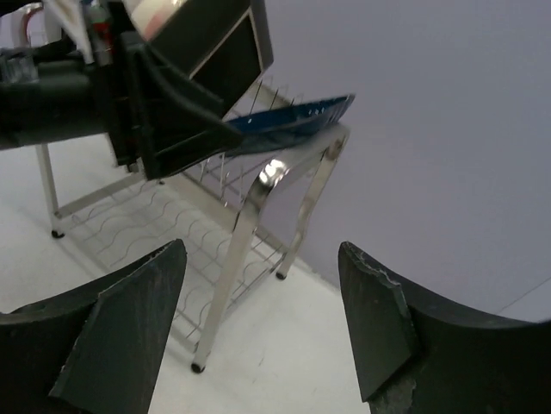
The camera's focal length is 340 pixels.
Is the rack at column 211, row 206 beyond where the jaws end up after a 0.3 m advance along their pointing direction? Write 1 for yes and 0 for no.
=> 0
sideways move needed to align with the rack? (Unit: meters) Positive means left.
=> 0.059
